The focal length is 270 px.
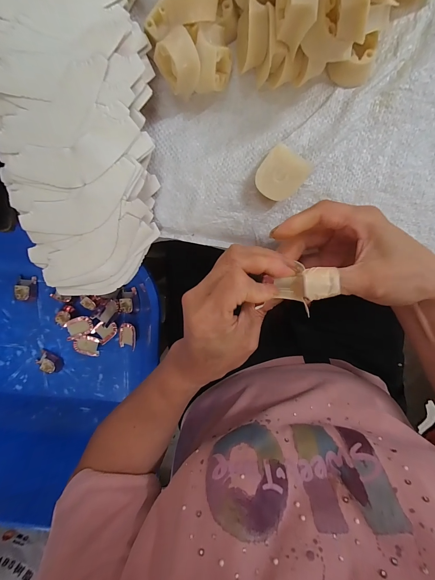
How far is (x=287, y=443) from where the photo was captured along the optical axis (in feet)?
0.721

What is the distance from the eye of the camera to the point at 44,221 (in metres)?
0.251

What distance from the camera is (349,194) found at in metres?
0.254

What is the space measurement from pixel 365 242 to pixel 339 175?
3.90 inches

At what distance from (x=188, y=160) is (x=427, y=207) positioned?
0.230 m

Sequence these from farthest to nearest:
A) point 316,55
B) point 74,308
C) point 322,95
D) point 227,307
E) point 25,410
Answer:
1. point 25,410
2. point 74,308
3. point 322,95
4. point 316,55
5. point 227,307

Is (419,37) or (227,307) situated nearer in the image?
(227,307)

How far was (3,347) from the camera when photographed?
22.87 inches

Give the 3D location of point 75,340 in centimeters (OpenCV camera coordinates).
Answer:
(-29.2, 10.4, 55.0)

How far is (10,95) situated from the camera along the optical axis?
221 millimetres

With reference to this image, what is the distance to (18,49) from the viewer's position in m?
0.211

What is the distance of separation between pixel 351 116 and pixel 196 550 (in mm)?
359

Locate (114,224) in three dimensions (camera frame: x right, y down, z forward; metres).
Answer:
(-0.095, -0.061, 0.249)

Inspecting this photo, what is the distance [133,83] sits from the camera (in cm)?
21.8

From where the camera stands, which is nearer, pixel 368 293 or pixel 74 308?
pixel 368 293

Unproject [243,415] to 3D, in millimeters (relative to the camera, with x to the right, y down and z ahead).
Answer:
(26, 127, 271)

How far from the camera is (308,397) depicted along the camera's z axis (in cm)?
26.4

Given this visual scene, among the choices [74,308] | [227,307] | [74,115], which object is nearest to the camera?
[227,307]

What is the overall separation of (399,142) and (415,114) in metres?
0.026

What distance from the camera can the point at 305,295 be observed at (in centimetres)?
18.6

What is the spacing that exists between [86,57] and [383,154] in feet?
0.880

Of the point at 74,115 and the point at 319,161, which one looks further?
the point at 319,161

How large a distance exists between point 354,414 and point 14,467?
2.450ft
